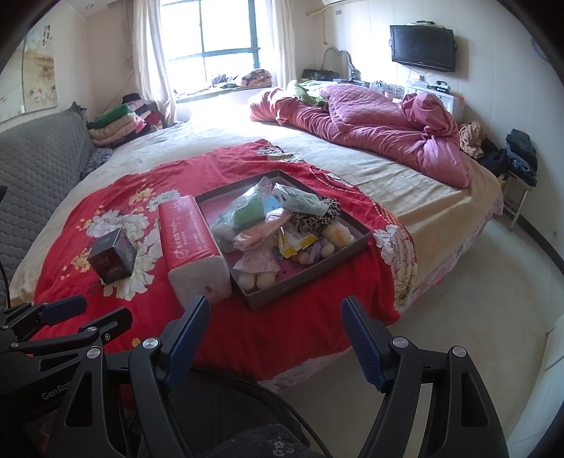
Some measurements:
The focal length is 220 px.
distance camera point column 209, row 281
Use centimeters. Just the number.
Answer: 26.9
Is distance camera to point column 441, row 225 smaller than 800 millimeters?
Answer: Yes
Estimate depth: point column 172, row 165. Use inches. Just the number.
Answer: 28.1
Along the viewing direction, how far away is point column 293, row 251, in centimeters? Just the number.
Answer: 31.2
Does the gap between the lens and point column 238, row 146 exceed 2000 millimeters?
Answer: No
